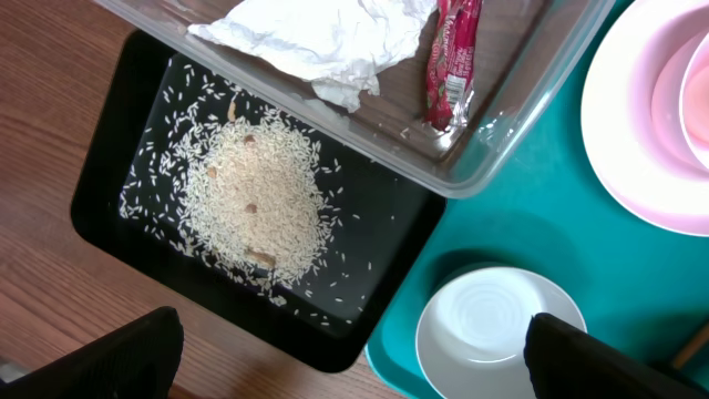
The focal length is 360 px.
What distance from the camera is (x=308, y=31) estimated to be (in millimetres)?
240

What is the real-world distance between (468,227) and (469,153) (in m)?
0.089

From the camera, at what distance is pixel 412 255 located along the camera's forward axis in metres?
0.296

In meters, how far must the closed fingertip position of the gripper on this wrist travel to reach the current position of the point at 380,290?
0.223

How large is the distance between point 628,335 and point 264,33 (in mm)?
371

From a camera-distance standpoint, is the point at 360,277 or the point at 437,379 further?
the point at 360,277

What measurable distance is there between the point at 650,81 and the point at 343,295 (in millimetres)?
289

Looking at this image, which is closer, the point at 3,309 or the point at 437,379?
the point at 437,379

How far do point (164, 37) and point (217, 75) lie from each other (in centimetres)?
8.9

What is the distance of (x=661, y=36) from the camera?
0.250m

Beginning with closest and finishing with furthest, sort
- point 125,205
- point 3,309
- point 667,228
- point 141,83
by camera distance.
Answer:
1. point 667,228
2. point 141,83
3. point 125,205
4. point 3,309

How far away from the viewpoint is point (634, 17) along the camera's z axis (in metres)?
0.244

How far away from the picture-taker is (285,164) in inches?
12.17

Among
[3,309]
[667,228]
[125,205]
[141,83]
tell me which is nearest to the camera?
[667,228]

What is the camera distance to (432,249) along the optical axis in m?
0.306

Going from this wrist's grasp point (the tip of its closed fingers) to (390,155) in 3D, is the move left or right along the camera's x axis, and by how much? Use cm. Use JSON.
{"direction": "right", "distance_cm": 2.0}

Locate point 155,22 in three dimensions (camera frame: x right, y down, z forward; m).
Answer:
(-0.124, -0.106, 0.217)

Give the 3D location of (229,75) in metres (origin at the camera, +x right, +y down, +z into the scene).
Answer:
(-0.079, -0.075, 0.220)

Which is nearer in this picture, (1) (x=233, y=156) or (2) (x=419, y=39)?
(2) (x=419, y=39)

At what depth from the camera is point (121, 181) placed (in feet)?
1.087

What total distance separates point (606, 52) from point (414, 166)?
16.8 cm

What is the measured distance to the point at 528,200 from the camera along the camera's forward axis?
11.36 inches

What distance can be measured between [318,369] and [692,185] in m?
0.320

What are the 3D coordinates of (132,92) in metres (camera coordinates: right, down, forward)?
(-0.189, -0.088, 0.298)

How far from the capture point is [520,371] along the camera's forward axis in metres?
0.299

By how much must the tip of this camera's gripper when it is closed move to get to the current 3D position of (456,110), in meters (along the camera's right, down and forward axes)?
(0.069, -0.094, 0.153)

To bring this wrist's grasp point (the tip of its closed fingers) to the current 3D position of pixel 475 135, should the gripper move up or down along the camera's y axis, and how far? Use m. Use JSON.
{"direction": "up", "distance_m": 0.080}
